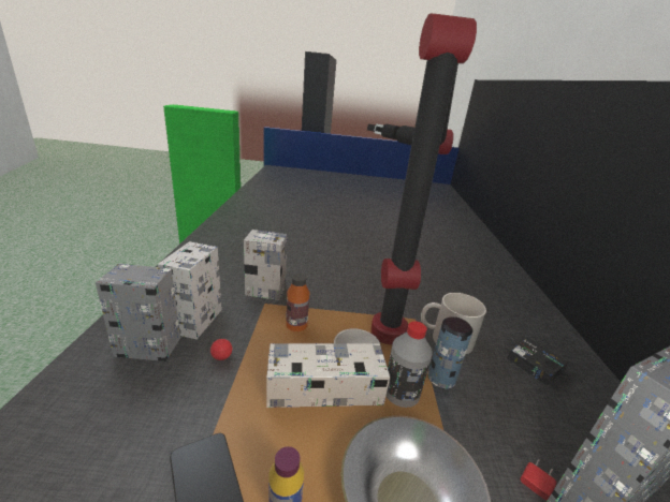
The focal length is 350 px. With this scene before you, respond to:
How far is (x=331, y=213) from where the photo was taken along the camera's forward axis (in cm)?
143.7

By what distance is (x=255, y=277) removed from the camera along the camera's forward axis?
2.762ft

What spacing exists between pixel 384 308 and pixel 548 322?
0.46 m

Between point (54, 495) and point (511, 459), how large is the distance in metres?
0.64

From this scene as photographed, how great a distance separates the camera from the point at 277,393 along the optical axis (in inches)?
22.60

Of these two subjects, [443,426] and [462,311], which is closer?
[443,426]

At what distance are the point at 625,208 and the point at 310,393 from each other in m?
0.76

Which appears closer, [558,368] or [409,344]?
[409,344]

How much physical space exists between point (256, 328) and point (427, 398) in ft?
1.24

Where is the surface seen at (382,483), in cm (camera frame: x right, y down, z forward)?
(6.7, 32.6, 49.1)

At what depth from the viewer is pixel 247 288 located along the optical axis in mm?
858

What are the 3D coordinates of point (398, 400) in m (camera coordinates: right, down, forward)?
(0.111, 0.261, 0.609)

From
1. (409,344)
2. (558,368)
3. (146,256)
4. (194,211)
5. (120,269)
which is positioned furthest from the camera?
(146,256)

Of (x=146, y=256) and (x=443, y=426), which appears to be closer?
(x=443, y=426)

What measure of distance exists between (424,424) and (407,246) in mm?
303

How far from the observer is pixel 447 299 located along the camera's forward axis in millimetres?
780

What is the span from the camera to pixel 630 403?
0.36 metres

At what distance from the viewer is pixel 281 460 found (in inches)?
16.32

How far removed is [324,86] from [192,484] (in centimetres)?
205.3

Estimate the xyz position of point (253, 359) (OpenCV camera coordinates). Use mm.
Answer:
(-158, 212, 680)

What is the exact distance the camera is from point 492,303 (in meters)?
0.94

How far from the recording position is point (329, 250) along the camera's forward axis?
113.6 centimetres

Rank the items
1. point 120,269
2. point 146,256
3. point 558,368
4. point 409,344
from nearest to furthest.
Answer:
1. point 409,344
2. point 120,269
3. point 558,368
4. point 146,256
